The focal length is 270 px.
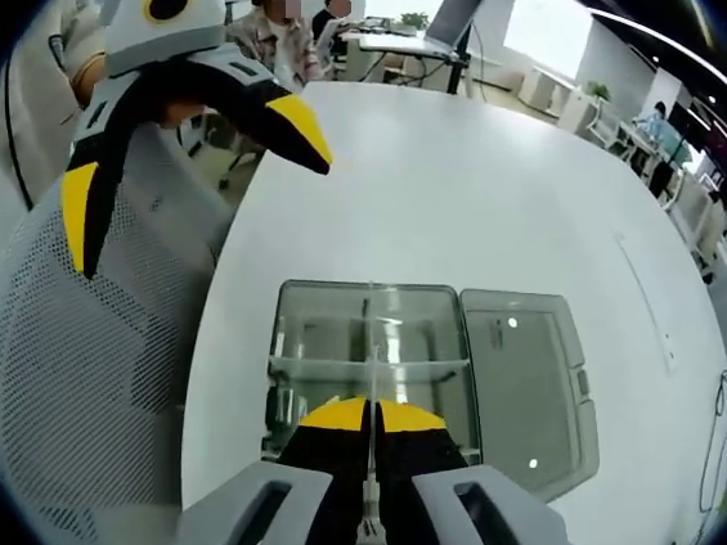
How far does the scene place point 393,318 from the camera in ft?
0.667

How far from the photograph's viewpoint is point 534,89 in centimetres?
290.7

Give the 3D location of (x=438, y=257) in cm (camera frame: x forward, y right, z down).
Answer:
(24.6, 6.9, -1.4)

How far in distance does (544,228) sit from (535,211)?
0.104ft

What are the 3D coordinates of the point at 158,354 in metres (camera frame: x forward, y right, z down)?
(0.172, -0.171, 0.066)

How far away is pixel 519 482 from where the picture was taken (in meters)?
0.112

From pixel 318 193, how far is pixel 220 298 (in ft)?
0.504

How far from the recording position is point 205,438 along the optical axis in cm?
14.1

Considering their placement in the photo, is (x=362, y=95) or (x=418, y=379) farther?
(x=362, y=95)

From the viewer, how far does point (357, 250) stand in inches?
9.63

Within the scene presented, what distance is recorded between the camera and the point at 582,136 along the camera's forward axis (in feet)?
7.660

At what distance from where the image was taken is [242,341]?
0.187 meters

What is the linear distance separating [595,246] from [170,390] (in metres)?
0.529

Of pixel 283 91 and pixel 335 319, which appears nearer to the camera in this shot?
pixel 283 91

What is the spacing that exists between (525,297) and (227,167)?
1.750 meters

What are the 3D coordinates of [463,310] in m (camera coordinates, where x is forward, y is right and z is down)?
(0.180, 0.070, 0.026)

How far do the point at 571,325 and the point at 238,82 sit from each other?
289mm

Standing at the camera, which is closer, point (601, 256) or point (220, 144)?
point (601, 256)

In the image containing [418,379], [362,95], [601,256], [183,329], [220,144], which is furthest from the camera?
[220,144]

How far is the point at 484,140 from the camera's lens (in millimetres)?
416

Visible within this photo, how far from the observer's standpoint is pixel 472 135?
422 millimetres

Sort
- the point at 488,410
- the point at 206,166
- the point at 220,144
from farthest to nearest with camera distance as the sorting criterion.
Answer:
the point at 206,166, the point at 220,144, the point at 488,410

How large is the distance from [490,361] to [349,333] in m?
0.104
